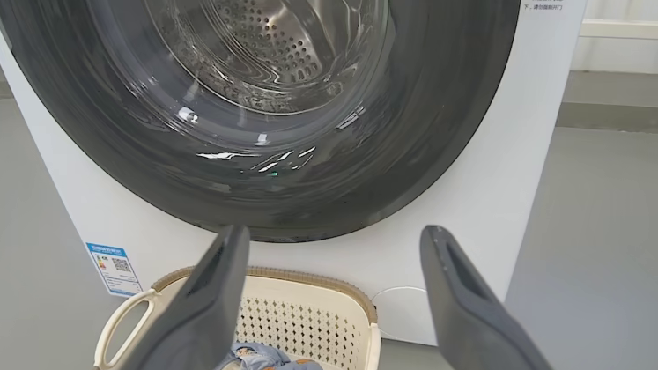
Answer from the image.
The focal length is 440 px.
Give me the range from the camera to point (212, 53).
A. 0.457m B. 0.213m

A

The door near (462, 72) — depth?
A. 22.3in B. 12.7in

B

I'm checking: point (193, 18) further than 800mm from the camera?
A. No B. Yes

A

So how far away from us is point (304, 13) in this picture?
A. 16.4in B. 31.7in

A

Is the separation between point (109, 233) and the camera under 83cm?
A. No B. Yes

B

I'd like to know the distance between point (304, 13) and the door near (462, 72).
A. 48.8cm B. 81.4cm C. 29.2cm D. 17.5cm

D

